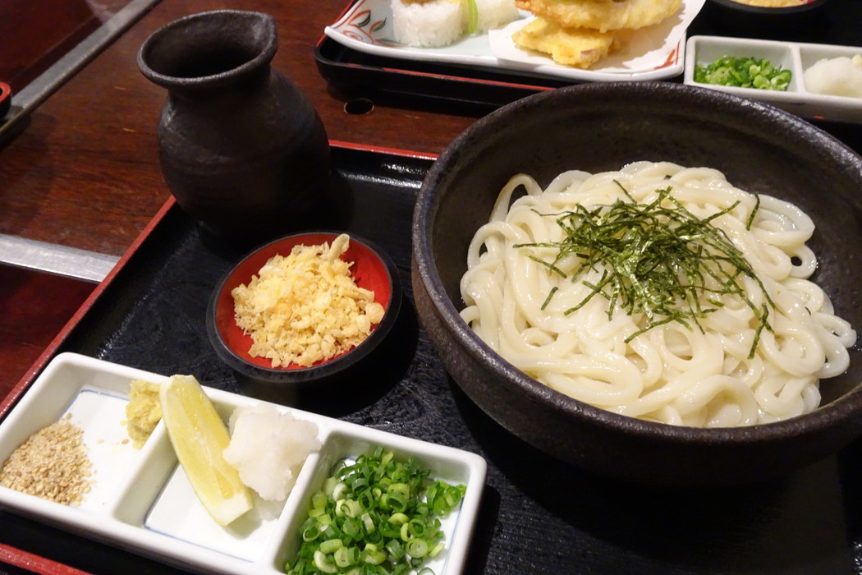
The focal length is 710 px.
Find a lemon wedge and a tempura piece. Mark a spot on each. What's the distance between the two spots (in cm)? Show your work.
Lemon wedge: at (202, 448), depth ~ 25.8 cm
Tempura piece: at (566, 42), depth ~ 40.8 cm
Gap across the image ~ 25.5 cm
Depth gap = 40.8 - 25.8 = 15.0 cm
Distance = sqrt(gap across the image**2 + depth gap**2) = sqrt(25.5**2 + 15.0**2) = 29.6 cm
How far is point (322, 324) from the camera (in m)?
0.28
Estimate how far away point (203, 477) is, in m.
0.25
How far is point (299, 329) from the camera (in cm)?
28.5
